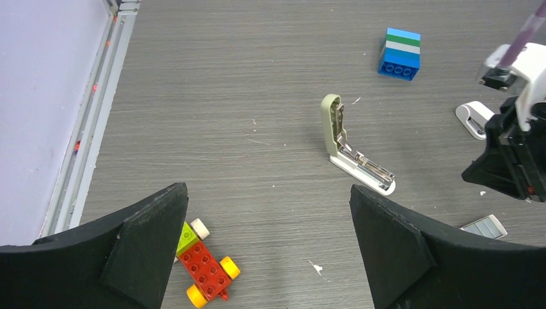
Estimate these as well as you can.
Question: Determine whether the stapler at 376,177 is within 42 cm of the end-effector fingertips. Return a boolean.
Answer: True

